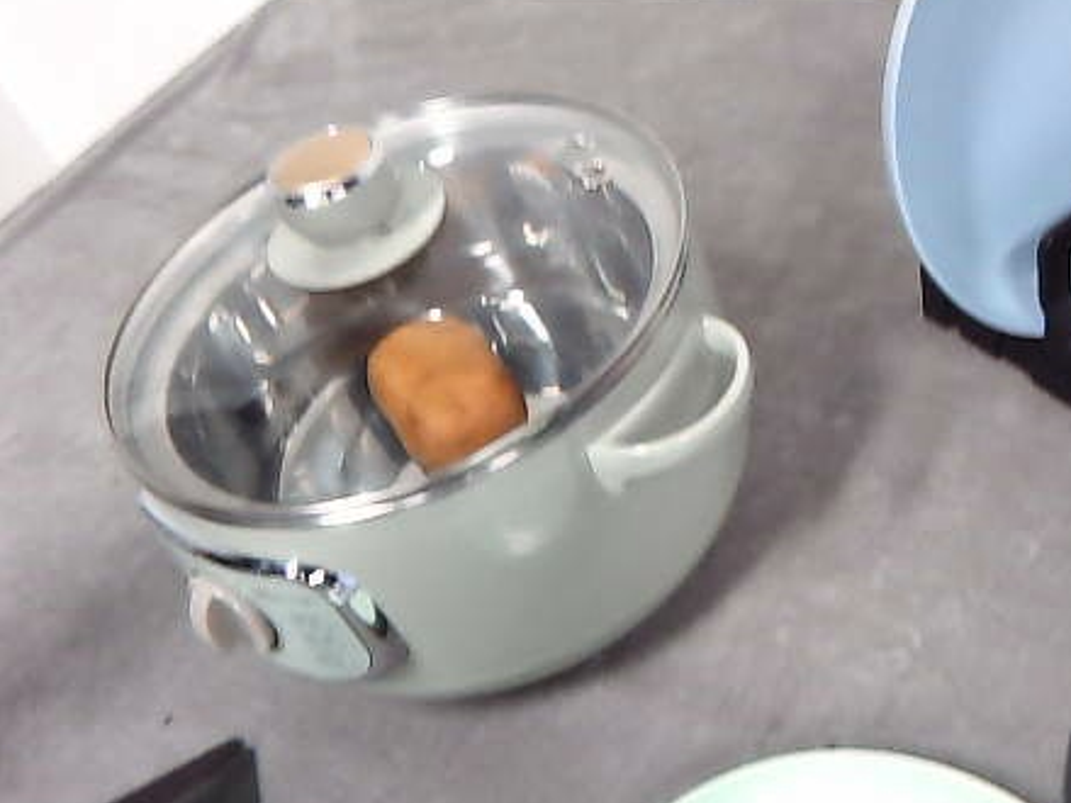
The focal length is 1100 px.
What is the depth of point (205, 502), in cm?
38.8
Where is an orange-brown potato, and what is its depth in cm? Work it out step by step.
Position in the image: (449, 395)
Opposite edges: (387, 420), (493, 356)
Size in the image = sqrt((493 - 387)^2 + (420 - 356)^2) = 124 px
Physical size ≈ 5.3 cm
Depth = focal length * physical size / size in the image = 1100 * 5.3 / 124 = 47.0 cm
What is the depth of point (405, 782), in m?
0.45
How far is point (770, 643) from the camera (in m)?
0.45
